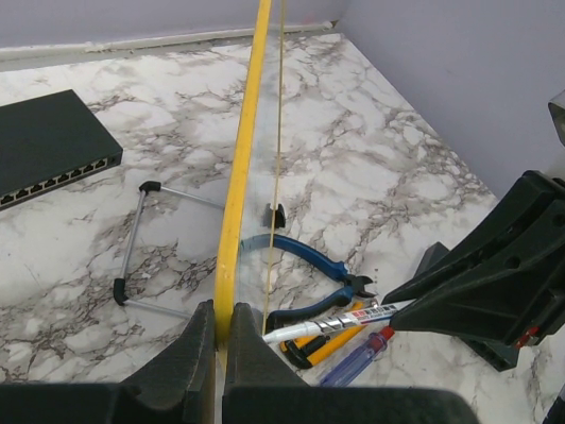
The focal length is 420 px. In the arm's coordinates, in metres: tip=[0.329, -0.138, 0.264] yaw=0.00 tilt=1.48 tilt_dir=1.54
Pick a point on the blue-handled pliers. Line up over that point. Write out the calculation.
Blue-handled pliers: pixel (335, 270)
Spot straight below the gripper: (226, 312)
Error right in the image: about 0.202 m
Error up in the image: about 0.200 m
Image right, in the arm's axes = (cos(yaw), sin(yaw)) = (cos(0.00), sin(0.00)) = (1.000, 0.000)
Image up, in the arm's axes = (-sin(yaw), cos(yaw)) = (0.000, 1.000)
Move = error right * image right + error up * image up = 0.202 * (1.000, 0.000) + 0.200 * (0.000, 1.000) = (0.202, 0.200) m
Target = tip + move = (0.329, -0.138) + (0.202, 0.200) = (0.531, 0.062) m
Distance to move = sqrt(0.202^2 + 0.200^2) = 0.284 m
Lined up before moving (within 0.02 m)? 0.284 >= 0.02, so no
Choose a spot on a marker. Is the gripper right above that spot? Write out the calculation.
Marker: pixel (359, 318)
Spot straight below the gripper: (226, 312)
Error right in the image: about 0.114 m
Error up in the image: about 0.053 m
Image right, in the arm's axes = (cos(yaw), sin(yaw)) = (cos(0.00), sin(0.00)) = (1.000, 0.000)
Image up, in the arm's axes = (-sin(yaw), cos(yaw)) = (0.000, 1.000)
Move = error right * image right + error up * image up = 0.114 * (1.000, 0.000) + 0.053 * (0.000, 1.000) = (0.114, 0.053) m
Target = tip + move = (0.329, -0.138) + (0.114, 0.053) = (0.443, -0.085) m
Distance to move = sqrt(0.114^2 + 0.053^2) = 0.126 m
Lined up (within 0.02 m)? 0.126 >= 0.02, so no
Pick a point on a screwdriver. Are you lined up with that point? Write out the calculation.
Screwdriver: pixel (359, 360)
Spot straight below the gripper: (226, 312)
Error right in the image: about 0.222 m
Error up in the image: about 0.094 m (measured parallel to the ground, though from here the point appears below the landing spot)
Image right, in the arm's axes = (cos(yaw), sin(yaw)) = (cos(0.00), sin(0.00)) = (1.000, 0.000)
Image up, in the arm's axes = (-sin(yaw), cos(yaw)) = (0.000, 1.000)
Move = error right * image right + error up * image up = 0.222 * (1.000, 0.000) + 0.094 * (0.000, 1.000) = (0.222, 0.094) m
Target = tip + move = (0.329, -0.138) + (0.222, 0.094) = (0.551, -0.044) m
Distance to move = sqrt(0.222^2 + 0.094^2) = 0.241 m
Lined up (within 0.02 m)? 0.241 >= 0.02, so no
